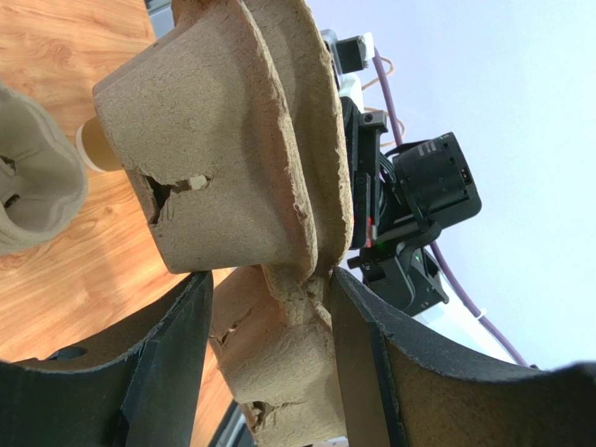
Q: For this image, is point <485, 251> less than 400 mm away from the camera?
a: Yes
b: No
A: b
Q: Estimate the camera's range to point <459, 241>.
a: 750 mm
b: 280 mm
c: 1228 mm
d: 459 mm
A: a
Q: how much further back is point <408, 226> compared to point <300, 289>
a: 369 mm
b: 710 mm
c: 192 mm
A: c
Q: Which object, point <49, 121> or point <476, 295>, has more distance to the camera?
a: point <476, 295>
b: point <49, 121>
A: a
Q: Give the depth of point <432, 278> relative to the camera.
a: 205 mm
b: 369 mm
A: b
